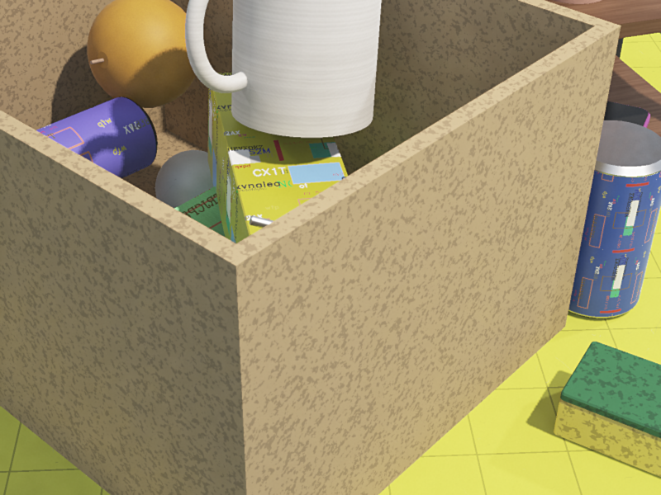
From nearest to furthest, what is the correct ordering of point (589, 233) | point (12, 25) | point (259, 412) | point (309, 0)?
1. point (259, 412)
2. point (309, 0)
3. point (589, 233)
4. point (12, 25)

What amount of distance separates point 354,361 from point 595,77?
0.715ft

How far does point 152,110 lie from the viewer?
0.918 m

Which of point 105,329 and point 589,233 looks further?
point 589,233

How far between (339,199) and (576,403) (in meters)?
0.246

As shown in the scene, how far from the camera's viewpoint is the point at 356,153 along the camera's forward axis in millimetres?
792

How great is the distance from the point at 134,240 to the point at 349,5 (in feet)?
0.688

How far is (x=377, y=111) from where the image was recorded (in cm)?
75.8

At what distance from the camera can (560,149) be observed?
0.619 meters

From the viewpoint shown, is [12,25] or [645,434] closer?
[645,434]

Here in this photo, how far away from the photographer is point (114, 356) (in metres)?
0.538

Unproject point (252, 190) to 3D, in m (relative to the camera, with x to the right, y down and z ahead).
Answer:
(-0.045, -0.033, 0.636)

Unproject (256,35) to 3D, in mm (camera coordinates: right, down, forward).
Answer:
(-42, -120, 618)

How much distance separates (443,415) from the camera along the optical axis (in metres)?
0.646

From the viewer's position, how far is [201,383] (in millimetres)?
491

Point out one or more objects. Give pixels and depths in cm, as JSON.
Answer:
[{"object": "can", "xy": [618, 221], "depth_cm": 69.7}]

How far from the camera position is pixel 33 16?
0.788 metres

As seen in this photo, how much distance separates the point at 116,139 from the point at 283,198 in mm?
168
